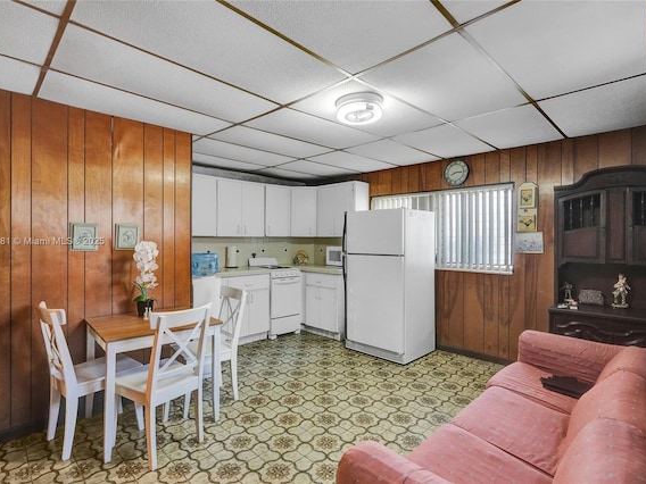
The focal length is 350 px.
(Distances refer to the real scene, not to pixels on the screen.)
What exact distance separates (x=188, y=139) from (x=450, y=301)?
3.53 m

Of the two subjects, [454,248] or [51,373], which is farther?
[454,248]

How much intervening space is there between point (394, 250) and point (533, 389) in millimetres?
1981

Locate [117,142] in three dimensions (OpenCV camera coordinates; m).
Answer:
(-1.73, -0.84, 2.92)

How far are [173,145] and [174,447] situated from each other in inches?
98.3

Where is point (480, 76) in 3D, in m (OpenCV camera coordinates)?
(0.98, -1.03, 2.16)

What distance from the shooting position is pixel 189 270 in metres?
3.38

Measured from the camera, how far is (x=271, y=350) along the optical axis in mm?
4355

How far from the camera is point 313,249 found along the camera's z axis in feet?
19.9

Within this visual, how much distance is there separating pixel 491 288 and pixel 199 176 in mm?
3845

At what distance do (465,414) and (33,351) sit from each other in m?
2.95

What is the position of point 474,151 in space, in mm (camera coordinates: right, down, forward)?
(1741, -1035, 3977)

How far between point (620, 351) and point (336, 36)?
2.51m

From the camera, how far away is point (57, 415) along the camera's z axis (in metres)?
2.38

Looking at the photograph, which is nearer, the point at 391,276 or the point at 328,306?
the point at 391,276

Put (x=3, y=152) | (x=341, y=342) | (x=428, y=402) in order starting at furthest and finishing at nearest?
1. (x=341, y=342)
2. (x=428, y=402)
3. (x=3, y=152)

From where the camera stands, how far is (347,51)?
6.14 feet

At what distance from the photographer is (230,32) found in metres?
1.71

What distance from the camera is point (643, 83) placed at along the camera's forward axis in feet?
7.27

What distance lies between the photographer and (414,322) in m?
4.02

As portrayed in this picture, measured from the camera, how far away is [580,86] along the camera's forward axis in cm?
227

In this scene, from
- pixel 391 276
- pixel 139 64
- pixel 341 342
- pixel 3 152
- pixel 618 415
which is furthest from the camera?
pixel 341 342
